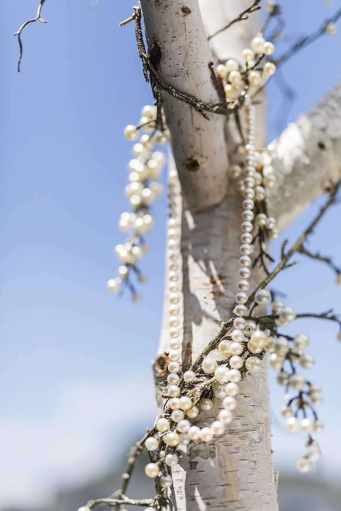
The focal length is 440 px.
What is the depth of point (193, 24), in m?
0.256
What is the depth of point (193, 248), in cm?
31.1
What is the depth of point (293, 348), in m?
0.223
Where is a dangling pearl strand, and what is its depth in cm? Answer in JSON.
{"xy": [174, 281], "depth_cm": 30.8}
